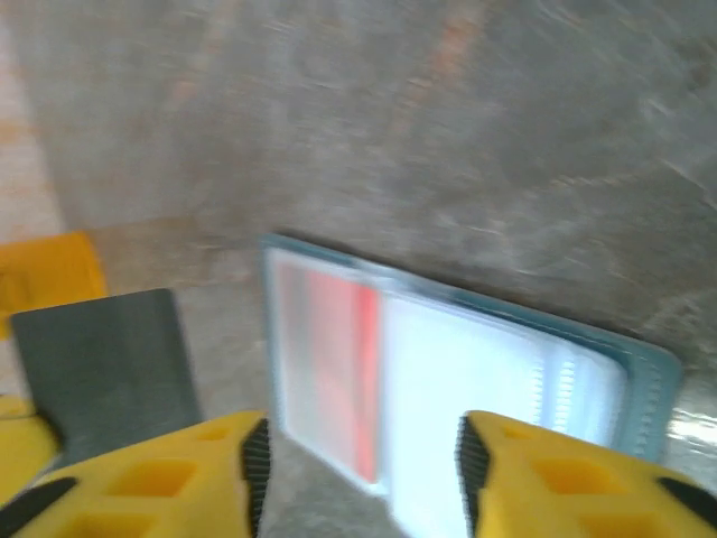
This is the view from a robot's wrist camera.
Find the dark card and give the pixel.
(108,358)
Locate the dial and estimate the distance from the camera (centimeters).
No dial in view, so I can't say.
Find the card holder and give the pixel.
(447,358)
camera to the spot at (24,205) distance pls
(in centimeters)
~53.5 cm.
Compare the depth of the spot at (608,284) and the spot at (118,457); which is closer to the camera?
The spot at (118,457).
